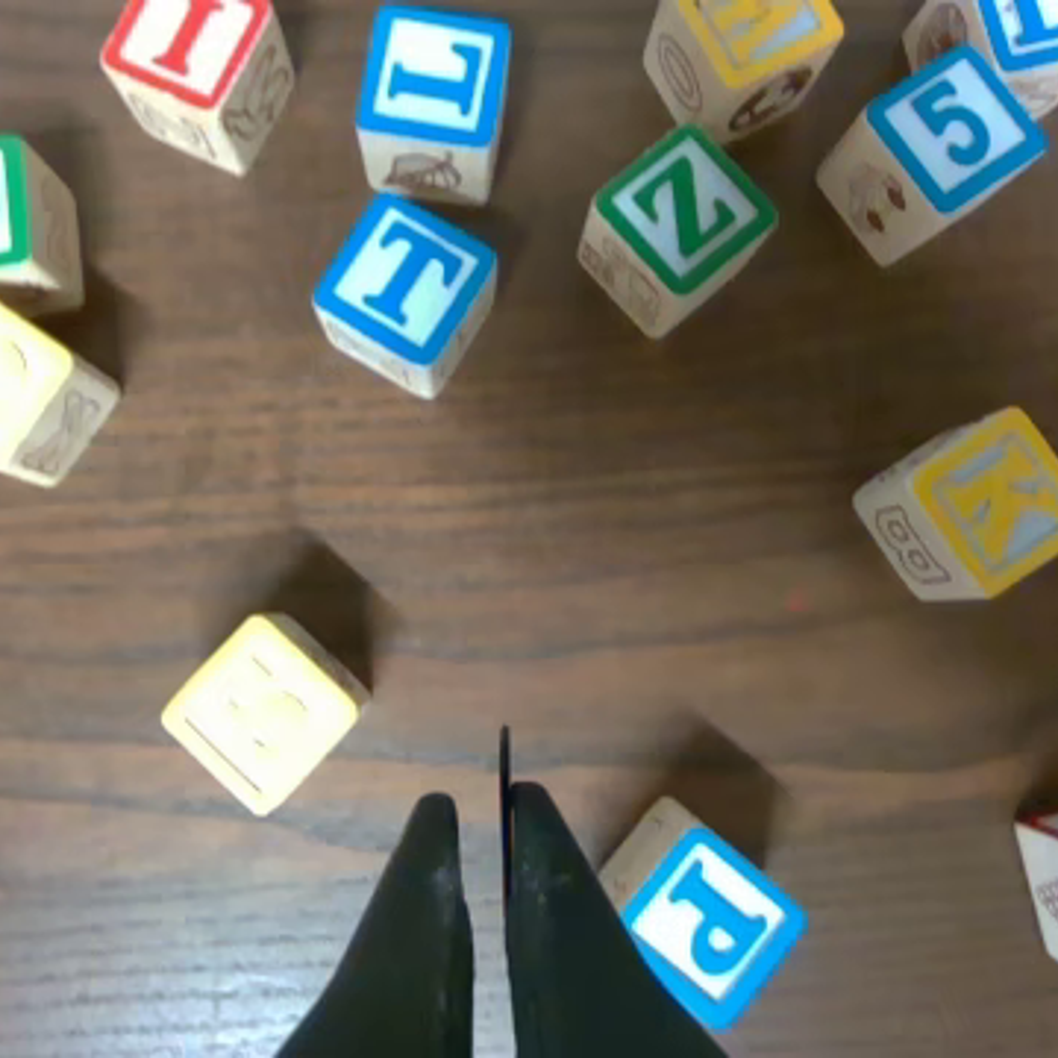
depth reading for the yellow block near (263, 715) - 8 inches
